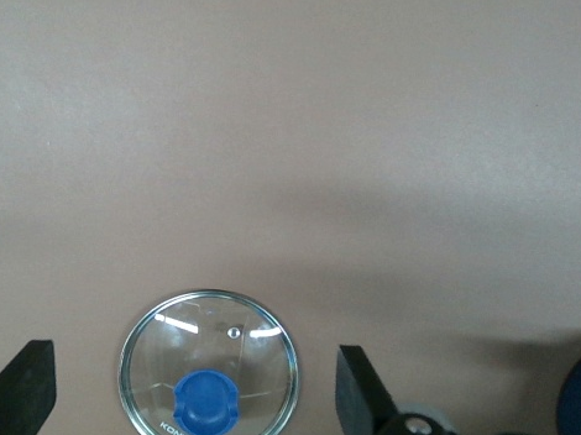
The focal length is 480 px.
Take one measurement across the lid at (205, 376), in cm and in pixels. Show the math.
Physical size ≈ 17.1 cm
Opposite edges: (119, 376), (297, 376)
Size in the image = 297 − 119 = 178 px
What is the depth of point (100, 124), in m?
0.44
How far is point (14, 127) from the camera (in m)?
0.44
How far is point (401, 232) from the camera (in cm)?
45.3
